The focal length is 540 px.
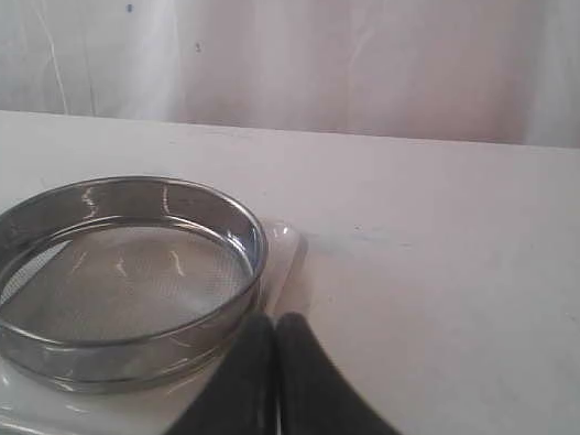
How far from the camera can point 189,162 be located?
62.9 cm

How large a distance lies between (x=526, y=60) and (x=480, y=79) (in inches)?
2.17

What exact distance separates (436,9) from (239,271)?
1.449 feet

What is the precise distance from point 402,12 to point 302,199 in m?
0.30

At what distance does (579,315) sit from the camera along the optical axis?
16.10 inches

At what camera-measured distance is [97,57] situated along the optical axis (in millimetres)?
794

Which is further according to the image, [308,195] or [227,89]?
[227,89]

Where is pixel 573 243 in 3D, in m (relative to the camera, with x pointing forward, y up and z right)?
(0.493, -0.023, 0.248)

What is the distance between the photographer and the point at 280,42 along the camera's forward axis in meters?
0.72

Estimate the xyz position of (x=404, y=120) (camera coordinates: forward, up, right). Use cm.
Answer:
(74.2, 13.1, 15.4)

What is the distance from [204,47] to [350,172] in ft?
0.98

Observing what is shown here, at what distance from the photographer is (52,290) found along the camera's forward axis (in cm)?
39.8

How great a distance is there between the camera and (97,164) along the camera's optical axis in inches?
24.39

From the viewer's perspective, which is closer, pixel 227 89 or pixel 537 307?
pixel 537 307

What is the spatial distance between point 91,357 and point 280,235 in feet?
0.73

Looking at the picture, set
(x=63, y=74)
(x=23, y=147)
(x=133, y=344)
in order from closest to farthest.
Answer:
(x=133, y=344) → (x=23, y=147) → (x=63, y=74)

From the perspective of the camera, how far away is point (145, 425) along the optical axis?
12.28 inches

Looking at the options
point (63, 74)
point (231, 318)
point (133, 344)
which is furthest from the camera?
point (63, 74)

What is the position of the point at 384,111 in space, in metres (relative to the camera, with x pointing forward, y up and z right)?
(0.741, 0.143, 0.128)

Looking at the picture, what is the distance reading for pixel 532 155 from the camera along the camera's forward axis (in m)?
0.66

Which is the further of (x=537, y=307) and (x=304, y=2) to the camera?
(x=304, y=2)

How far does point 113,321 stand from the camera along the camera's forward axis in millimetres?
377

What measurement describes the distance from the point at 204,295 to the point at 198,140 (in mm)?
329
